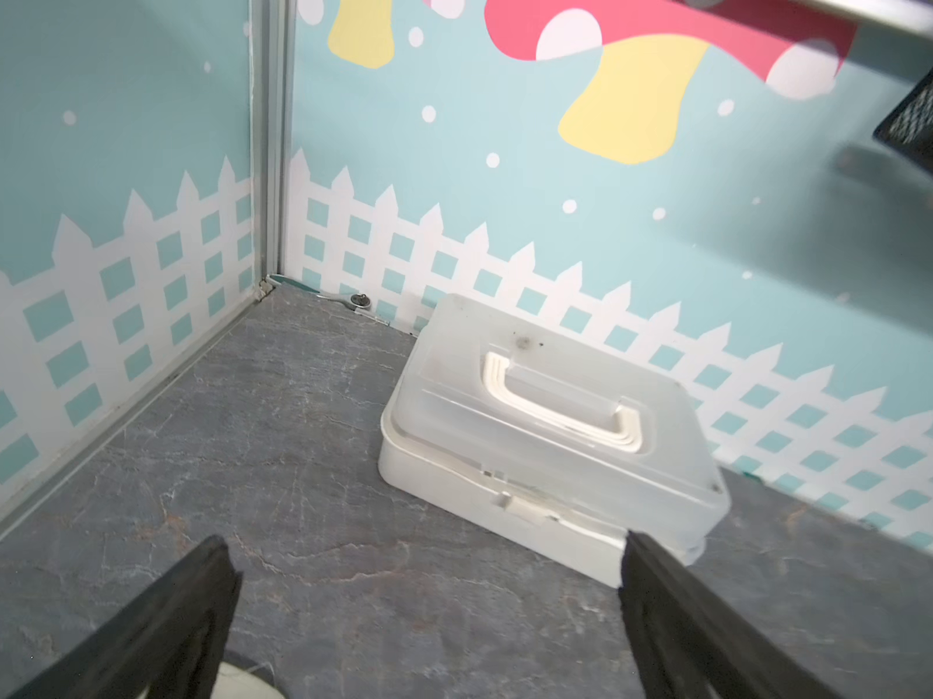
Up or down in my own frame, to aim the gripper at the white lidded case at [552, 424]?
Down.

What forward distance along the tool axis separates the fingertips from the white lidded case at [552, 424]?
Approx. 16.8 centimetres.

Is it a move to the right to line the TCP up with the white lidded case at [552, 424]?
Yes.

